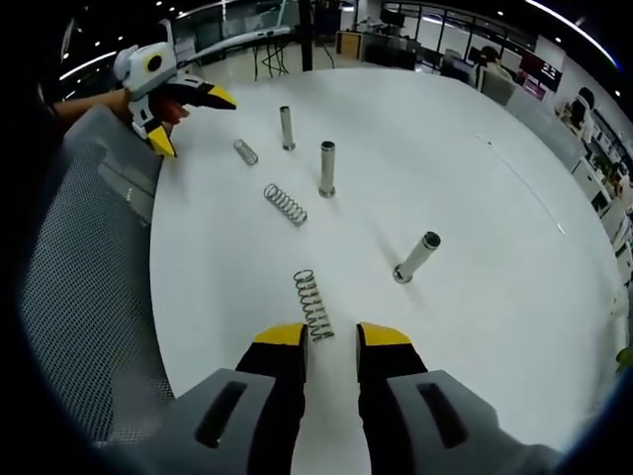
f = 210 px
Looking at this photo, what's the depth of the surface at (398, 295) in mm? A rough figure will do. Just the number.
151
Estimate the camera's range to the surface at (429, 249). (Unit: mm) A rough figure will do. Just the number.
117
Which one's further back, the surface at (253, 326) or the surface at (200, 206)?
surface at (200, 206)
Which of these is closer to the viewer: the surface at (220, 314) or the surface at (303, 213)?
surface at (220, 314)
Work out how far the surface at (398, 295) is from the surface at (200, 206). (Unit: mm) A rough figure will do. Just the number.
215
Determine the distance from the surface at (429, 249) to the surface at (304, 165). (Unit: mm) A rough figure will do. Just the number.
171
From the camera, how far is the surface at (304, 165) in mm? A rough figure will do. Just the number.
233
